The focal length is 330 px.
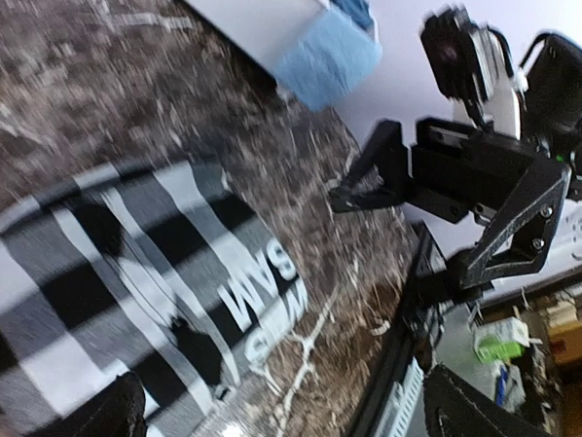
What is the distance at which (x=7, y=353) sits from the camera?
0.129 m

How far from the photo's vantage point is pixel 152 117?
323 millimetres

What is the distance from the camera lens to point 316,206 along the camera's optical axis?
466 mm

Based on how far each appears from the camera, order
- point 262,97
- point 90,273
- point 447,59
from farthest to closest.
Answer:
point 262,97
point 90,273
point 447,59

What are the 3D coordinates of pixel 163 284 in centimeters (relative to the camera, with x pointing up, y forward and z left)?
(-4.5, 21.2, 8.6)

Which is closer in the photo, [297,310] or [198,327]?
[198,327]

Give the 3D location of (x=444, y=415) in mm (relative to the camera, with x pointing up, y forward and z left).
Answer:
(-58, 80, -46)

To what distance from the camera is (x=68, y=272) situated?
175 mm

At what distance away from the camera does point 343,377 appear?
370mm

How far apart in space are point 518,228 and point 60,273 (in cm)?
25.7

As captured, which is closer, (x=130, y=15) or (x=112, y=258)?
(x=112, y=258)

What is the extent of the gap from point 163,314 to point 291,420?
0.624 feet

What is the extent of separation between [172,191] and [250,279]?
0.096m

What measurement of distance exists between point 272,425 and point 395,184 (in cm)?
24.8

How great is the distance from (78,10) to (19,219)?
290 mm

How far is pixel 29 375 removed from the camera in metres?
0.132

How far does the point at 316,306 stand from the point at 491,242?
0.910 ft

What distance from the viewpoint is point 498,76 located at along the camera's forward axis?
0.162 metres

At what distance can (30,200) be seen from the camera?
0.664 ft

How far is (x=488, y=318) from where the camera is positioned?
747 mm

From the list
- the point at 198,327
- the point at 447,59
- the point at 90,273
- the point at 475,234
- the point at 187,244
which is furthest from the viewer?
the point at 475,234

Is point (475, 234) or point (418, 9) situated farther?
point (475, 234)

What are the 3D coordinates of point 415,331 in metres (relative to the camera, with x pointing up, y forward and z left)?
(-0.187, 0.509, -0.207)
